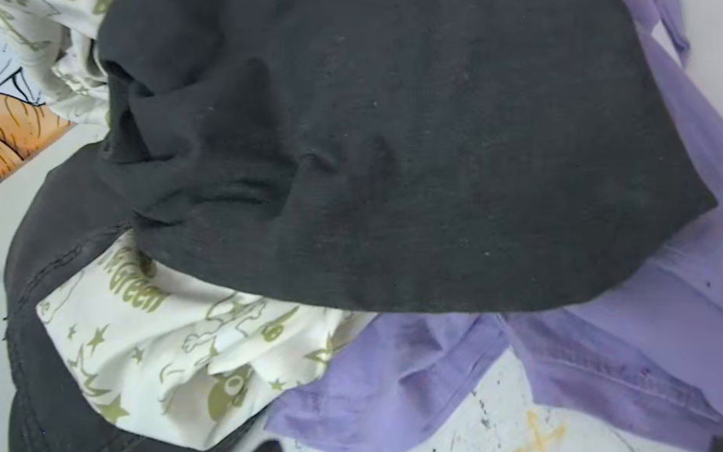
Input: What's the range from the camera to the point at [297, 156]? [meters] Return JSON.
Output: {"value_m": 0.239}
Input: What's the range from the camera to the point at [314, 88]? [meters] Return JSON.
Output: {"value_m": 0.234}
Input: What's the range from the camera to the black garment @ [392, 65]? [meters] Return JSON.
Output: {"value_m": 0.214}
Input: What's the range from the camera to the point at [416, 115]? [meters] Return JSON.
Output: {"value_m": 0.213}
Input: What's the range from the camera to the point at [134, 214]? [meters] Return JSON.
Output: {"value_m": 0.306}
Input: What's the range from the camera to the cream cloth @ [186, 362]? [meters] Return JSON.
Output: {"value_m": 0.233}
